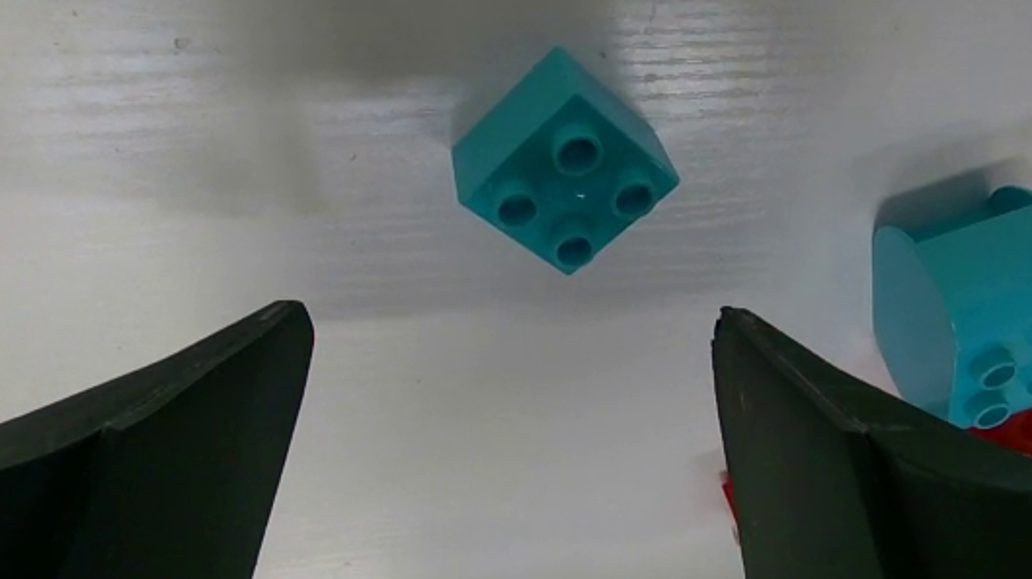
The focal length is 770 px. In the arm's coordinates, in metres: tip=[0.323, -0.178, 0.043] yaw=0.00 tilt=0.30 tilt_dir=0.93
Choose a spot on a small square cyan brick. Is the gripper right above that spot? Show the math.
Small square cyan brick: pixel (564, 162)
Where the gripper would land: (480, 231)
Error right in the image ≈ 0.014 m
Error up in the image ≈ 0.029 m
Image right, in the arm's axes = (cos(yaw), sin(yaw)) = (cos(0.00), sin(0.00)) = (1.000, 0.000)
Image up, in the arm's axes = (-sin(yaw), cos(yaw)) = (0.000, 1.000)
Move = error right × image right + error up × image up = 0.014 × (1.000, 0.000) + 0.029 × (0.000, 1.000) = (0.014, 0.029) m
Target = tip + move = (0.323, -0.178) + (0.014, 0.029) = (0.337, -0.149) m
Distance to move = √(0.014² + 0.029²) = 0.032 m
Lined up (within 0.02 m)? 0.032 ≥ 0.02, so no
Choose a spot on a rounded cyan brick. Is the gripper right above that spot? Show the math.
Rounded cyan brick: pixel (984, 297)
Where the gripper would land: (480, 231)
Error right in the image ≈ 0.106 m
Error up in the image ≈ -0.006 m
Image right, in the arm's axes = (cos(yaw), sin(yaw)) = (cos(0.00), sin(0.00)) = (1.000, 0.000)
Image up, in the arm's axes = (-sin(yaw), cos(yaw)) = (0.000, 1.000)
Move = error right × image right + error up × image up = 0.106 × (1.000, 0.000) + (-0.006) × (0.000, 1.000) = (0.106, -0.006) m
Target = tip + move = (0.323, -0.178) + (0.106, -0.006) = (0.429, -0.184) m
Distance to move = √(0.106² + (-0.006)²) = 0.106 m
Lined up (within 0.02 m)? 0.106 ≥ 0.02, so no
